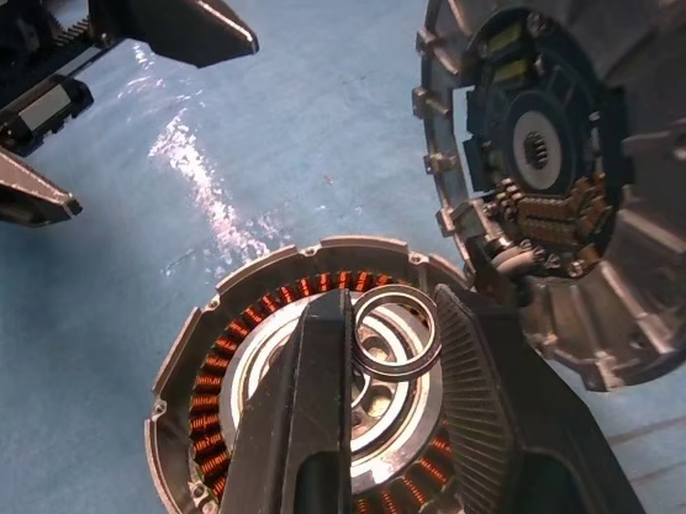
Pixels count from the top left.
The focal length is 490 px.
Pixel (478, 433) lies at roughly 7.2 cm from the camera.
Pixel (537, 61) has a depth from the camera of 8.9 cm.
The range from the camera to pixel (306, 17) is 36.1 cm.
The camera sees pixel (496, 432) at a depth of 6.4 cm.
